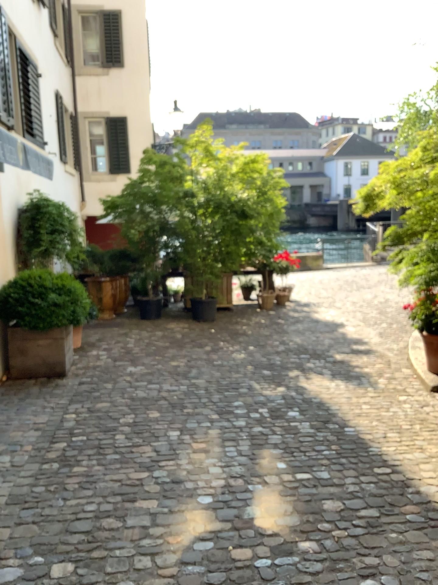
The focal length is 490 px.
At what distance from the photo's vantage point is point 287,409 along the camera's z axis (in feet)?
13.9

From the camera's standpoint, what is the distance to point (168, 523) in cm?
254

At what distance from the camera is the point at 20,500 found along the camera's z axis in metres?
2.78

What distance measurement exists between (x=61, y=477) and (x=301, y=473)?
148 cm

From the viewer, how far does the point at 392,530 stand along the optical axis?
8.13 ft

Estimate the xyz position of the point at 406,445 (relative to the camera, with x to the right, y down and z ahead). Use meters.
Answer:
(1.32, 1.09, 3.49)

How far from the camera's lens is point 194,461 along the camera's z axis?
324 cm

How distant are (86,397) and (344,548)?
284 centimetres

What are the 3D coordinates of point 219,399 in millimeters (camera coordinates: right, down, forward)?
(-8, 988, 4469)

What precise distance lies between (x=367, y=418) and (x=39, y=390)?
3.00m

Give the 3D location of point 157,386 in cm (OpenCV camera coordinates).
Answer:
(-62, 94, 487)

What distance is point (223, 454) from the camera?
3.34 m

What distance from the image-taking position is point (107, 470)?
310 cm

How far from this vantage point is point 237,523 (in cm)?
253

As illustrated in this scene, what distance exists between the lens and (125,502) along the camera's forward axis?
2.73m
